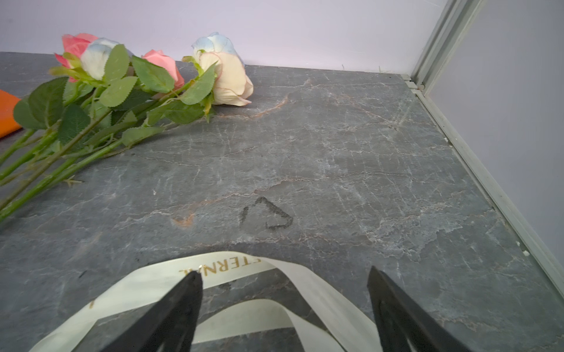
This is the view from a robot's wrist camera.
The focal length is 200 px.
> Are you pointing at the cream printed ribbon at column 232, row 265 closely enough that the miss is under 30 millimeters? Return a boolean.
false
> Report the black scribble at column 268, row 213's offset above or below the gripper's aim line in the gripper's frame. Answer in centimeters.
The TCP, moving up or down in gripper coordinates to center on the black scribble at column 268, row 213, needs to go 3.3 centimeters down.
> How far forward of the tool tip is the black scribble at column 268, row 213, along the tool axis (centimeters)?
9.0 centimeters.
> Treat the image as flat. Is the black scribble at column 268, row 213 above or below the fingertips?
The black scribble at column 268, row 213 appears above the fingertips in the image.
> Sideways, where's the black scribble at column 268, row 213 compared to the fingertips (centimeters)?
My estimate is 1.3 centimeters to the left.
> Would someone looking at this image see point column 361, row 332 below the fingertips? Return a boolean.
True.
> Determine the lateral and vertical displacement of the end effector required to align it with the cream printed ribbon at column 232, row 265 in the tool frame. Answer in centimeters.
Move 4.0 centimeters to the left and 4.9 centimeters down.
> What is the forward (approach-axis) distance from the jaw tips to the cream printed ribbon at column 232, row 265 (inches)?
2.0 inches more.
